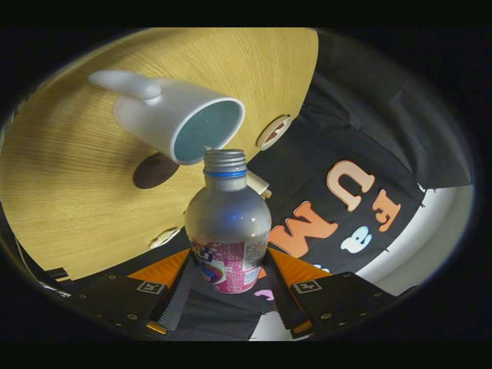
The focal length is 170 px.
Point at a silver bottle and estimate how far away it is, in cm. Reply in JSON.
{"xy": [228, 214], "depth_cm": 10.3}
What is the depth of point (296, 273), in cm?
8.9
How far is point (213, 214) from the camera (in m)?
0.105
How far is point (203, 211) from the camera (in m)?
0.108
